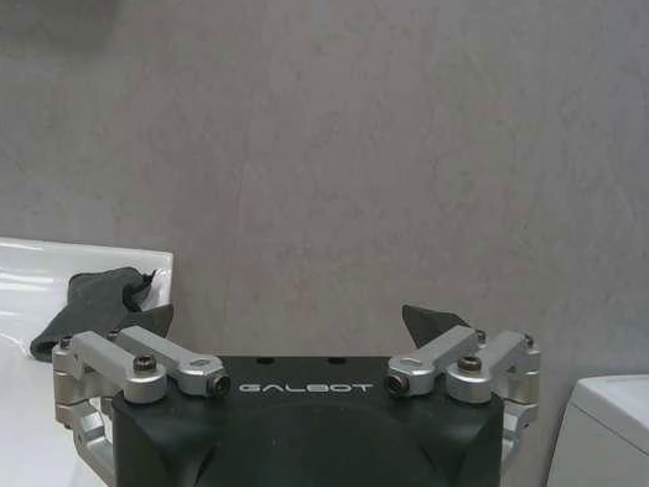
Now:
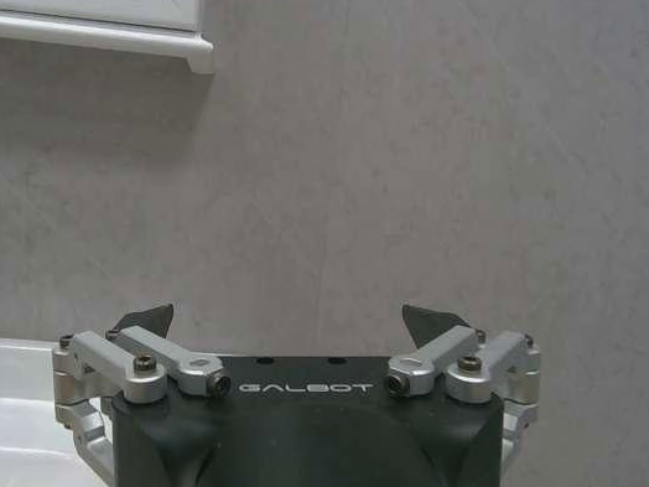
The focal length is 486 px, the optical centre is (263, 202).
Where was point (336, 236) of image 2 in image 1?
[257, 137]
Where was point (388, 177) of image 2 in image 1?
[310, 81]
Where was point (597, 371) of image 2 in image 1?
[494, 275]
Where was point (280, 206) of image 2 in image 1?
[203, 104]
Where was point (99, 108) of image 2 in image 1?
out of view
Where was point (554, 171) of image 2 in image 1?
[467, 85]
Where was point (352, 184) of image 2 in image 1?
[275, 85]
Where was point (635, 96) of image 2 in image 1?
[545, 17]
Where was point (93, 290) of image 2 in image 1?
[7, 182]
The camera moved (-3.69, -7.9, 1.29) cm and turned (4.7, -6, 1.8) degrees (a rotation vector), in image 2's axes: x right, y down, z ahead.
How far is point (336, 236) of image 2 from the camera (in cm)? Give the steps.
Match in image 1: (257, 137)
Lens distortion: small
With the camera's turn undone = (257, 137) rotated by (-4.7, 6, -1.8) degrees = (306, 177)
Disparity in y = 177 - 236 = -59 px
Pixels from centre = 177 - 202 = -25 px
Depth = (focal length * move down - pixels from centre * move ahead) / disparity = (486 * (-7.9) - (-25) * 1.29) / (-59) = (-3839.4 - (-32.25)) / (-59) = -3807.15 / (-59) = 64.5 cm
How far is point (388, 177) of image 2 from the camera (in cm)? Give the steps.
Match in image 1: (310, 81)
Lens distortion: small
With the camera's turn undone = (310, 81) rotated by (-4.7, 6, -1.8) degrees = (358, 119)
Disparity in y = 119 - 177 = -58 px
Pixels from centre = 119 - 202 = -83 px
Depth = (focal length * move down - pixels from centre * move ahead) / disparity = (486 * (-7.9) - (-83) * 1.29) / (-58) = (-3839.4 - (-107.07)) / (-58) = -3732.33 / (-58) = 64.4 cm
